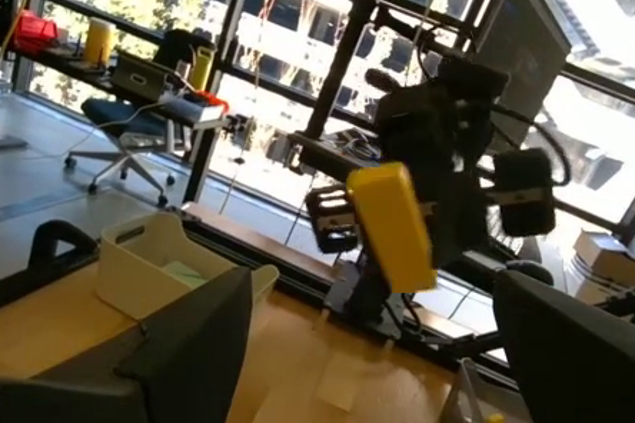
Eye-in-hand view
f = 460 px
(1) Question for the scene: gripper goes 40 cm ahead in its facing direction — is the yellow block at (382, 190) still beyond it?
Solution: no
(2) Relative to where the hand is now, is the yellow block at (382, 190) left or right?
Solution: right
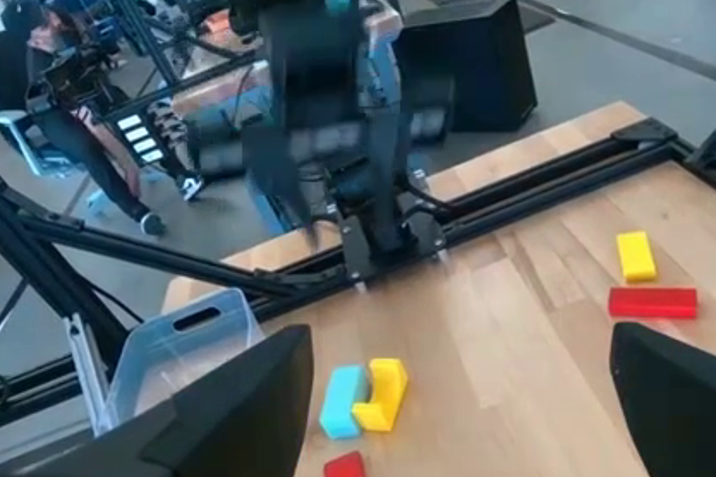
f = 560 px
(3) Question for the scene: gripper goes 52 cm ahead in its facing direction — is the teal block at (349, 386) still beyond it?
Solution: no
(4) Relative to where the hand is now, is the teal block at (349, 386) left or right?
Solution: left
